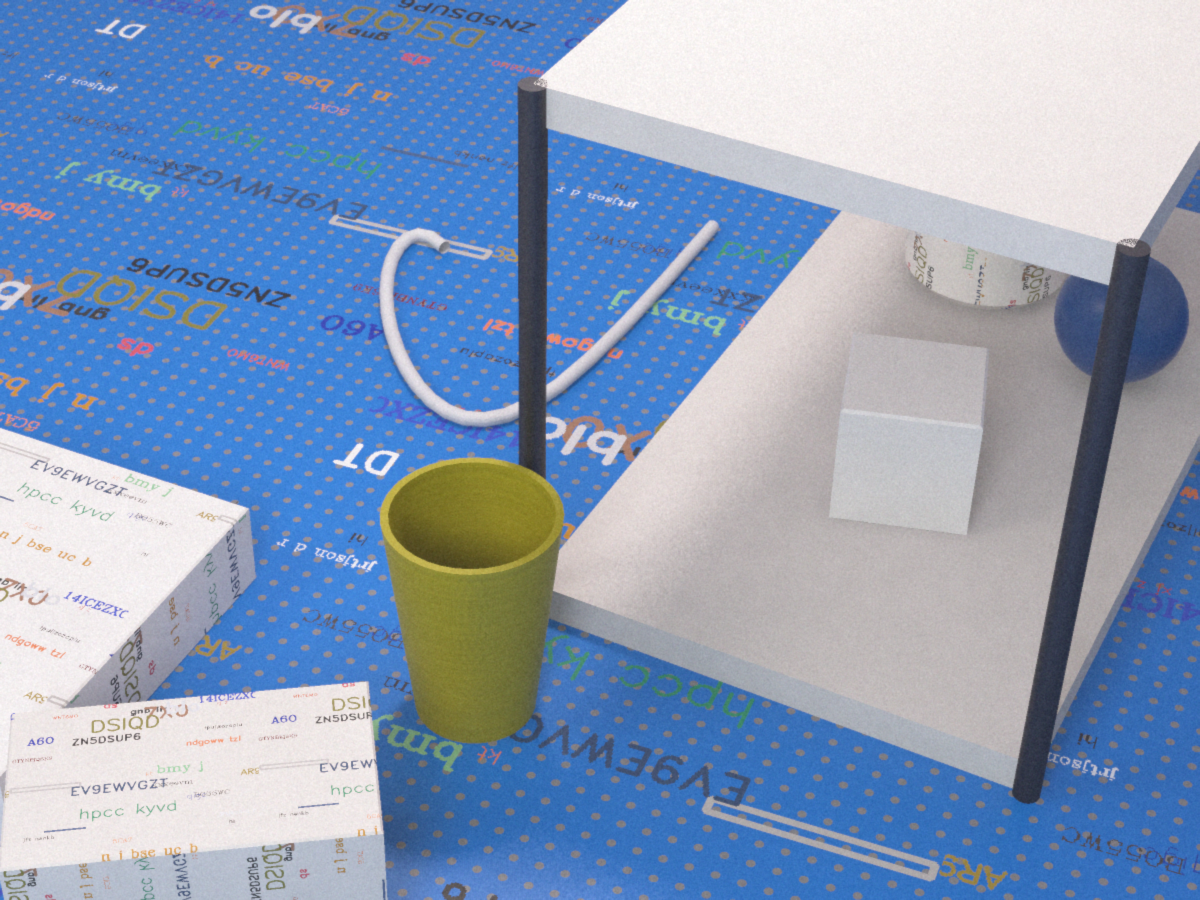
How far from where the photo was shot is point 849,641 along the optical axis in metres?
0.87

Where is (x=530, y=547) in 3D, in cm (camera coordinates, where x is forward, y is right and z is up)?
(84.1, -2.6, -3.7)

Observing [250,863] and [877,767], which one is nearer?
[250,863]

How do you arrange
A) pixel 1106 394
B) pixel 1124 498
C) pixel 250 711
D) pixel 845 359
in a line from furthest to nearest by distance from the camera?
pixel 845 359 → pixel 1124 498 → pixel 250 711 → pixel 1106 394

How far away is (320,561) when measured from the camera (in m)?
0.93

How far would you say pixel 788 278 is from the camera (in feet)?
3.53

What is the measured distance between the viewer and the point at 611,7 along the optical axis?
133.3 centimetres

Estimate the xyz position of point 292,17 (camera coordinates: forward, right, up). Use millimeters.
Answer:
(1315, -181, 255)

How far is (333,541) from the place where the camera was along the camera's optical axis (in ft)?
3.08

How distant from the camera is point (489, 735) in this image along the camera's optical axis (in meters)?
0.85

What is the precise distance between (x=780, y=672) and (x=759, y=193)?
0.38 metres

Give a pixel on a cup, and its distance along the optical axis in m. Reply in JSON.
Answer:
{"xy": [473, 612], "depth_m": 0.796}

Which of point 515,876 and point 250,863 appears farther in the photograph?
point 515,876

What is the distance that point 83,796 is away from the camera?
72.8 cm

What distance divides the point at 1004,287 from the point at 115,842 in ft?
1.70

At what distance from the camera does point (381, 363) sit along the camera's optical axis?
3.417 feet

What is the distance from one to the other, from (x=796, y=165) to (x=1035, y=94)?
0.312 feet

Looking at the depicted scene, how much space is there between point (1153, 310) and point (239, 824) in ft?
1.56
